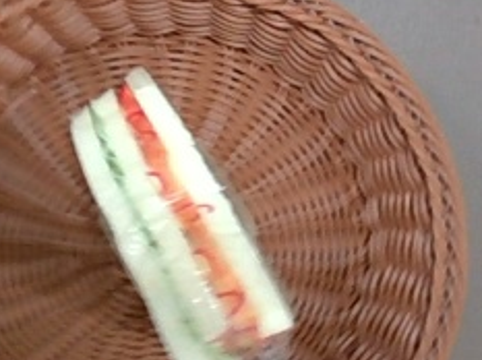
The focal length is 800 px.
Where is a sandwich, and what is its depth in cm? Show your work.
Location: (181, 226)
Edge pixels: (124, 263), (234, 207)
Apparent size = sqrt((234 - 124)^2 + (263 - 207)^2) = 123 px
True size: about 5.1 cm
Distance = focal length * true size / apparent size = 800 * 5.1 / 123 = 33.2 cm
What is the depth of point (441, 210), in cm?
37.1
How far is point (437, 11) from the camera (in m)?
0.418
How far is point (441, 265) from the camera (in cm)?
37.5
